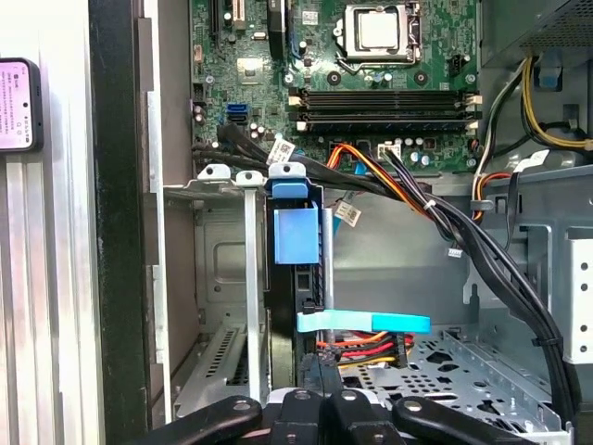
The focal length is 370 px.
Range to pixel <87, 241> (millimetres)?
around 327 millimetres

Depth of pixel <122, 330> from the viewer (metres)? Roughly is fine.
around 0.16 metres

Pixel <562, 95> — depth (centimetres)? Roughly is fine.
around 33 centimetres

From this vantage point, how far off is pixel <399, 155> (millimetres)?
around 295 millimetres

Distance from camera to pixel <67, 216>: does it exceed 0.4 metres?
no

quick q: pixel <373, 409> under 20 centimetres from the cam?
yes

